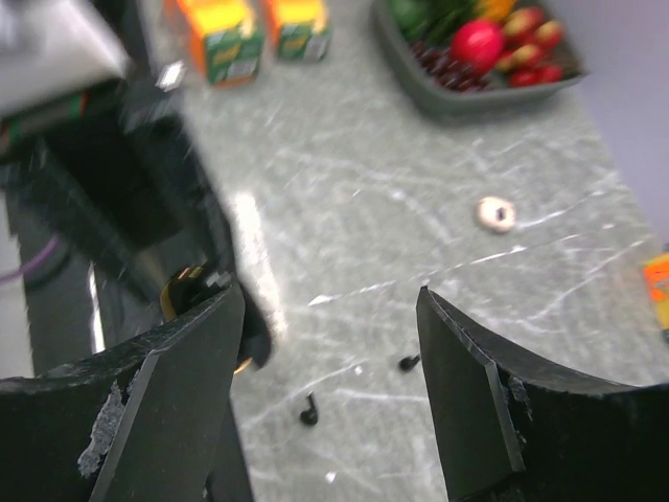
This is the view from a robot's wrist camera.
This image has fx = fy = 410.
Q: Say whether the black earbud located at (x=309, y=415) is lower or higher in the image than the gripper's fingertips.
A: In the image, the black earbud located at (x=309, y=415) appears lower than the gripper's fingertips.
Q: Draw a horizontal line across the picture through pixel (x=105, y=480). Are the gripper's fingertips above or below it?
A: The gripper's fingertips appear above pixel (x=105, y=480) in the picture.
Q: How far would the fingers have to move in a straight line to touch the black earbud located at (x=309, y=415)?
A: It measures 302mm.
